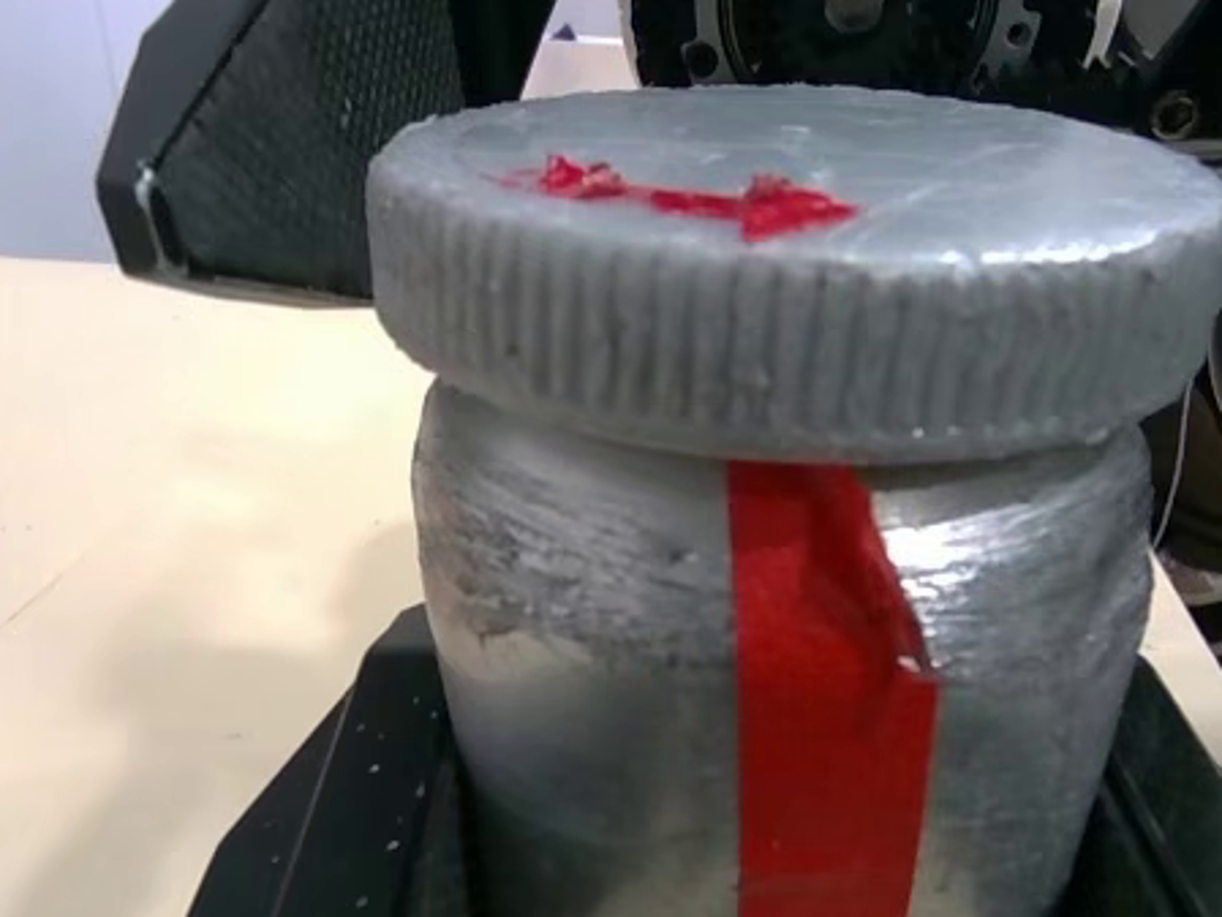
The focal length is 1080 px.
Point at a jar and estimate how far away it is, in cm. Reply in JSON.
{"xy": [787, 820], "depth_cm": 5.8}
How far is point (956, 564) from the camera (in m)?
0.055
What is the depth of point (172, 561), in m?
0.378
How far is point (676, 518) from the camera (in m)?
0.054
